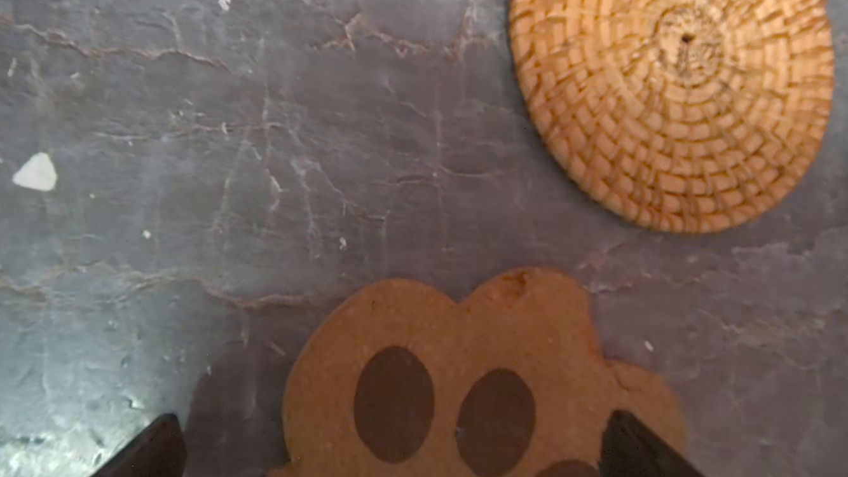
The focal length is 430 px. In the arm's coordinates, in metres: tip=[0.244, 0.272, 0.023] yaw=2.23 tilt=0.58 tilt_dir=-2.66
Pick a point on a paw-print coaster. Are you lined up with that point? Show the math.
Paw-print coaster: at (431, 454)
Going straight down, the gripper lands at: (378, 422)
Offset right in the image ~ 0.013 m
Offset up in the image ~ -0.008 m
Image right, in the arm's axes = (cos(yaw), sin(yaw)) = (cos(2.23), sin(2.23)) = (-0.612, 0.790)
Image up, in the arm's axes = (-sin(yaw), cos(yaw)) = (-0.790, -0.612)
Move = offset right * image right + offset up * image up = 0.013 * (-0.612, 0.790) + (-0.008) * (-0.790, -0.612) = (-0.002, 0.015) m
Target = tip + move = (0.244, 0.272) + (-0.002, 0.015) = (0.242, 0.287) m
Distance to move = sqrt((-0.002)**2 + 0.015**2) = 0.015 m
Lined up (within 0.02 m)? 0.015 < 0.02, so yes
